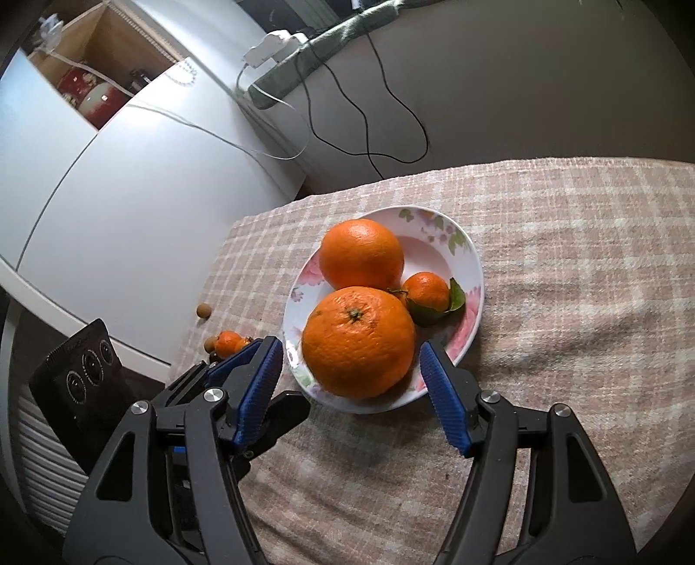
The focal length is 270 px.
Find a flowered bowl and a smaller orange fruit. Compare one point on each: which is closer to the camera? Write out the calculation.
Flowered bowl: pixel (435, 244), depth ≈ 20.9 cm
Smaller orange fruit: pixel (425, 287), depth ≈ 17.6 cm
Compare the depths: 17.6 < 20.9
Closer to the camera: smaller orange fruit
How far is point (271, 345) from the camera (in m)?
0.11
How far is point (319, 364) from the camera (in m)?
0.15
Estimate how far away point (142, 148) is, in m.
0.38
